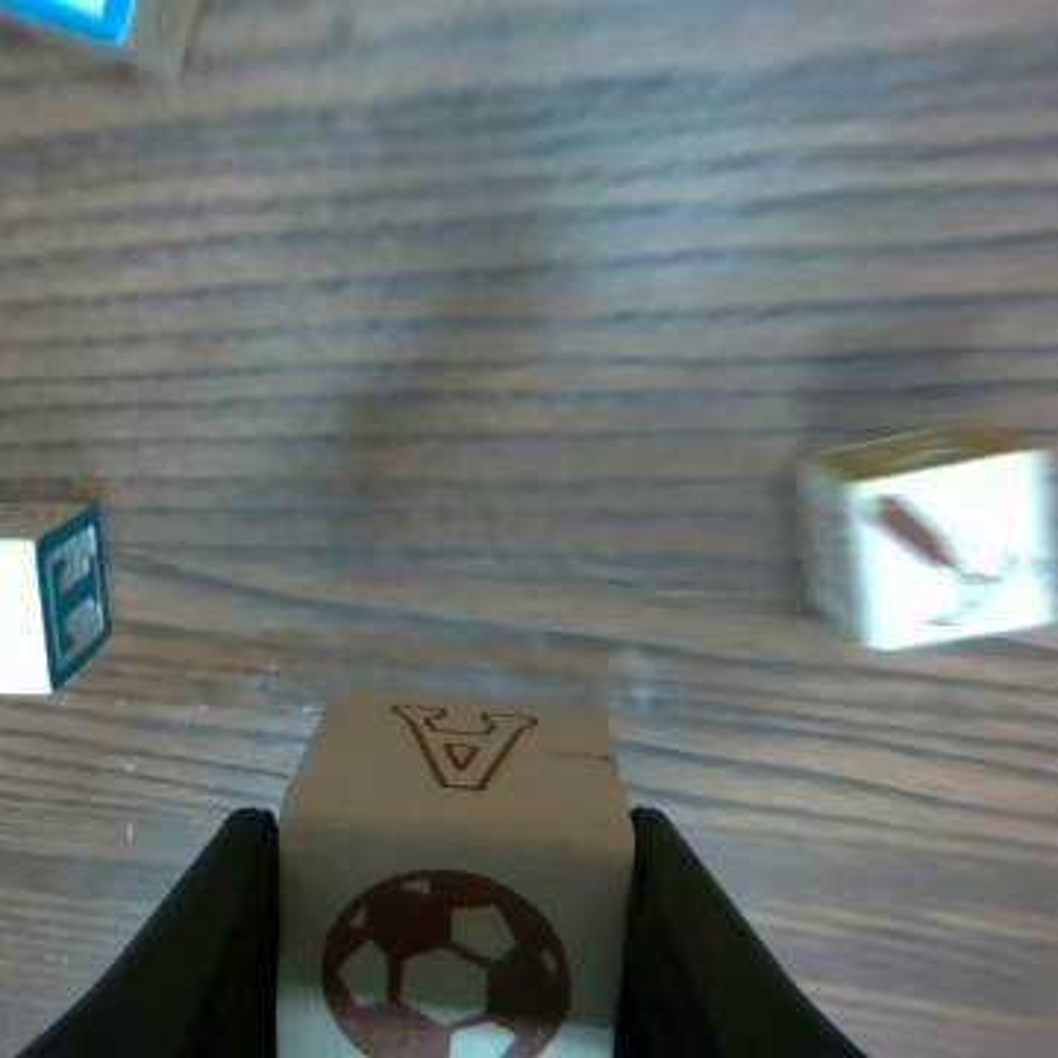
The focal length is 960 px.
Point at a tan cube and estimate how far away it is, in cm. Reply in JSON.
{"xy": [456, 809], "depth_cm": 8.3}
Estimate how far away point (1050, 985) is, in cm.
20.9
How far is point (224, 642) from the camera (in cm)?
20.0
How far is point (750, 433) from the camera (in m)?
0.18
